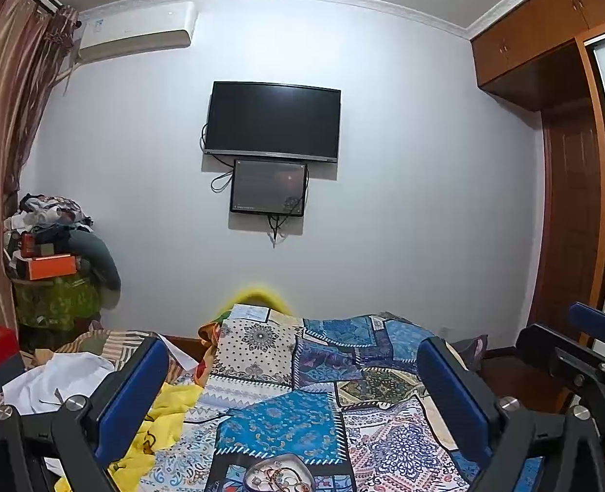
[request] What's the camera's distance to the spot at pixel <502, 123> in metres?
[reply] 1.77 meters
[request] What's the camera's distance to the spot at pixel <434, 367> in metres?
[reply] 0.12 meters
[request] What's the camera's distance to the spot at pixel <463, 33> in metres?
[reply] 1.63 meters
[request] What's the camera's distance to the spot at pixel <160, 487> in metres?
[reply] 0.31 meters
[request] What's the camera's distance to the spot at pixel <474, 255> in metres?
[reply] 1.83 meters
[request] What's the camera's distance to the spot at pixel <304, 381> in metres?
[reply] 0.77 meters
[request] Find the depth of the spot at pixel <60, 105>. [metres]
[reply] 1.43 meters
[request] How long would a straight line from the spot at pixel <304, 381> to the spot at pixel <502, 123> be in metres?
[reply] 2.25 meters
